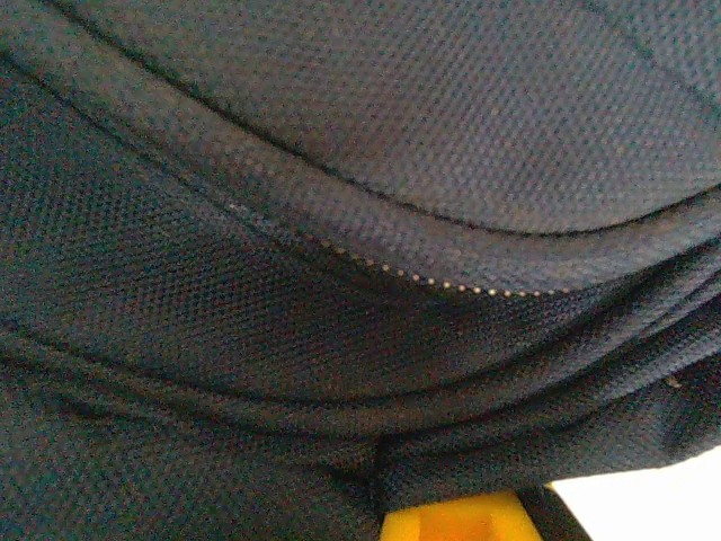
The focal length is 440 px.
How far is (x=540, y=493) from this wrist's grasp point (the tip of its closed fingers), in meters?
0.041

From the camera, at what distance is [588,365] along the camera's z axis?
7.0 cm

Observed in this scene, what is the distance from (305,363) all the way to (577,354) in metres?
0.043

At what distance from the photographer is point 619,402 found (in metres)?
0.072

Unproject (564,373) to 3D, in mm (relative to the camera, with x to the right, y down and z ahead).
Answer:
(32, 17, 70)

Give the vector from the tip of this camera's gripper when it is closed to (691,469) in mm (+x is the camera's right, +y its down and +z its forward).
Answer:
(81, 16, 16)

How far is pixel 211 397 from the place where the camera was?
6.9 centimetres

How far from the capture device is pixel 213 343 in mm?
68

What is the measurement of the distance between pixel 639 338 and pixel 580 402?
1.4 cm

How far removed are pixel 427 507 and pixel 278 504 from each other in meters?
0.020

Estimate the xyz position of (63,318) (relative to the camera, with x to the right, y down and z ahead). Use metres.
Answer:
(-0.046, 0.007, 0.066)

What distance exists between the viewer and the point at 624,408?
72 mm

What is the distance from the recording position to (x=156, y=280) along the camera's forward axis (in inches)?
2.66

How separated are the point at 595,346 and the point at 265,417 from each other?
0.054 metres

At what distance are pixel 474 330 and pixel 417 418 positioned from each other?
0.017 m

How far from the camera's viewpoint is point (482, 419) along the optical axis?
0.071 metres

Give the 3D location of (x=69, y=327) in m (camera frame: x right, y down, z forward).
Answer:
(-0.045, 0.009, 0.067)

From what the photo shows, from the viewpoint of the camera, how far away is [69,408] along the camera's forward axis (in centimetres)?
6.6

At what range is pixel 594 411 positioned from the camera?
71mm

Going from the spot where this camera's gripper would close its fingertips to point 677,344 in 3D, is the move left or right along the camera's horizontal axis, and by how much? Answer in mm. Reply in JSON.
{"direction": "right", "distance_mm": 48}
